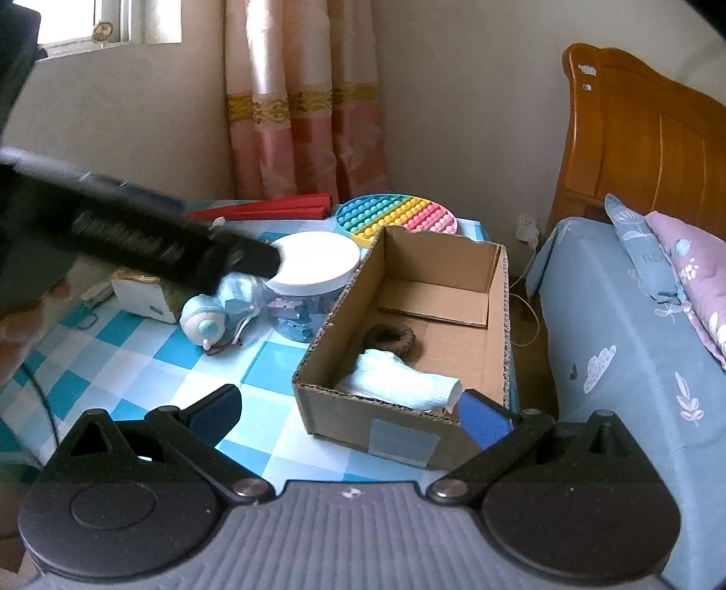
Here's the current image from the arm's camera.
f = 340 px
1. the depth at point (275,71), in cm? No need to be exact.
~50 cm
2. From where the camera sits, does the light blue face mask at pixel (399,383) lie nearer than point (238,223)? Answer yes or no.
yes
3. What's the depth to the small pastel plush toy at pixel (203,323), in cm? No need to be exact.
~28 cm
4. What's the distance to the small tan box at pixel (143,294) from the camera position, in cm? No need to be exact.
~32 cm
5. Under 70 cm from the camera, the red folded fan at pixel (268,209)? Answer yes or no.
yes
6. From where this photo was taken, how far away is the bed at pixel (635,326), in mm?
~479 mm
